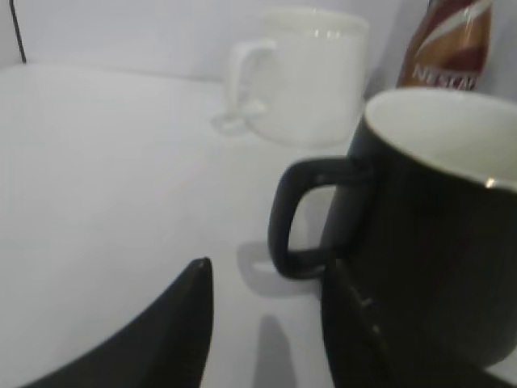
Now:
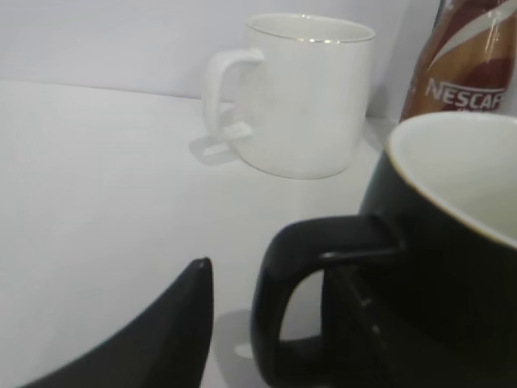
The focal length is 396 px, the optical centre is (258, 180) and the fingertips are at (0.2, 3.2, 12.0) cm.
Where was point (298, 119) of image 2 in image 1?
[303, 98]
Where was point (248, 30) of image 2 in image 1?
[263, 24]
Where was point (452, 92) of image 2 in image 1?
[435, 75]
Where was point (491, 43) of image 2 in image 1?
[467, 34]
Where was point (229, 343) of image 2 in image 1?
[249, 262]
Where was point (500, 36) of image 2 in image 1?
[474, 29]
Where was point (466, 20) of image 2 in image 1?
[445, 16]
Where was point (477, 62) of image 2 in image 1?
[456, 50]
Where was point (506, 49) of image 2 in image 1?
[480, 39]
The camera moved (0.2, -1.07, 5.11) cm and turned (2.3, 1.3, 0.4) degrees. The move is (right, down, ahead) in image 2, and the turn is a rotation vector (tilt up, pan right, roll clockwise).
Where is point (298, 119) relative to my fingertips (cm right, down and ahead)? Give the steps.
Match in image 1: (303, 98)
Lens distortion: small
Without the rotation = (303, 98) rotated by (-2.3, -1.3, -0.4) degrees = (293, 114)
Shift in x = 293 − 298 = -5 px, too small to triangulate
Estimated depth ≈ 23.7 cm
Right of the camera = (x − centre x) × depth ÷ focal length = (298 − 258) × 23.7 ÷ 396 = 2.4 cm
Down from the camera = (y − centre y) × depth ÷ focal length = (119 − 180) × 23.7 ÷ 396 = -3.7 cm
From the fingertips = (right, down, depth) − fingertips = (2.4, -3.7, 23.7) − (0.2, 3.2, 12.0) = (2.2, -6.9, 11.7) cm
If I closed now, would that point be between the fingertips? no
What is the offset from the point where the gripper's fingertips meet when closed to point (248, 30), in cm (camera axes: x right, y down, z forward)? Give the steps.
Match in image 1: (263, 24)
Lens distortion: small, but the point shifts too little to triangulate reliably
Estimated depth ≈ 23.6 cm
Right of the camera = (x − centre x) × depth ÷ focal length = (248 − 258) × 23.6 ÷ 396 = -0.6 cm
Down from the camera = (y − centre y) × depth ÷ focal length = (30 − 180) × 23.6 ÷ 396 = -8.9 cm
From the fingertips = (right, down, depth) − fingertips = (-0.6, -8.9, 23.6) − (0.2, 3.2, 12.0) = (-0.8, -12.1, 11.6) cm
If I closed now, would that point be between the fingertips? no
